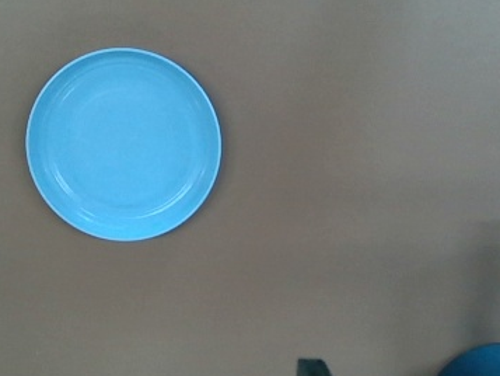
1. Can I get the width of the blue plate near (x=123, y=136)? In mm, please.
199 mm wide.
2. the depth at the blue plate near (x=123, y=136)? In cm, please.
Depth: 56.5 cm.
